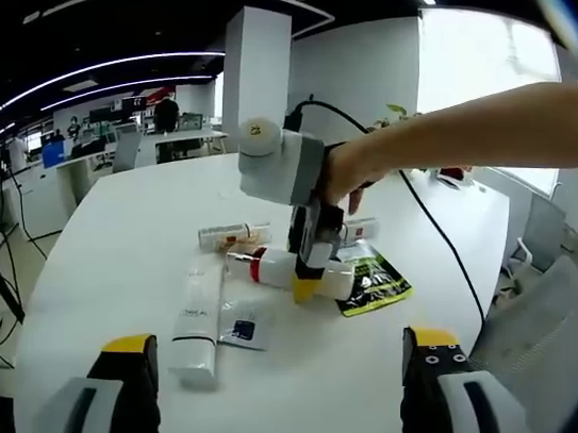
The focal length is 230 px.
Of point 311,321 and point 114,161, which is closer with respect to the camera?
point 311,321

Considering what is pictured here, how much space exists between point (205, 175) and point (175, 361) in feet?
2.231

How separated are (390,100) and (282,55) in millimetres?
1520

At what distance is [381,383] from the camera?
16.1 centimetres

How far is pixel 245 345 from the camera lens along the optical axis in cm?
19.9

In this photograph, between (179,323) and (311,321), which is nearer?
(179,323)

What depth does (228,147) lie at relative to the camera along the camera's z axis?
289.7 cm

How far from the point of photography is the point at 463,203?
2.351 feet

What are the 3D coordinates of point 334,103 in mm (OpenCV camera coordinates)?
(661, -1608, 2882)

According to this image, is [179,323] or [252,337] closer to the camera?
[179,323]

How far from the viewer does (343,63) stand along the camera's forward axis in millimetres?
2576

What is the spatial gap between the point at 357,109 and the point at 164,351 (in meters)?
3.091

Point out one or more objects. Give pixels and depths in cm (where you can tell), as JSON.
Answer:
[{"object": "green packet", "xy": [375, 283], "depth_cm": 29.7}, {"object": "tube", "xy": [198, 319], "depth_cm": 19.4}, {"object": "table", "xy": [126, 219], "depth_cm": 41.7}, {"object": "grey chair", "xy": [550, 327]}, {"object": "bottle", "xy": [277, 269], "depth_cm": 27.1}]

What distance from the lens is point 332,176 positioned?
19.3 centimetres

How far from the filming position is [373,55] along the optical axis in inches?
86.63

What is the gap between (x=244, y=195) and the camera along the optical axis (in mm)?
574

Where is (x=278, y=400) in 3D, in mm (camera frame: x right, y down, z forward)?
(-7, 160, 148)

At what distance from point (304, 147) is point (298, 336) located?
189 millimetres
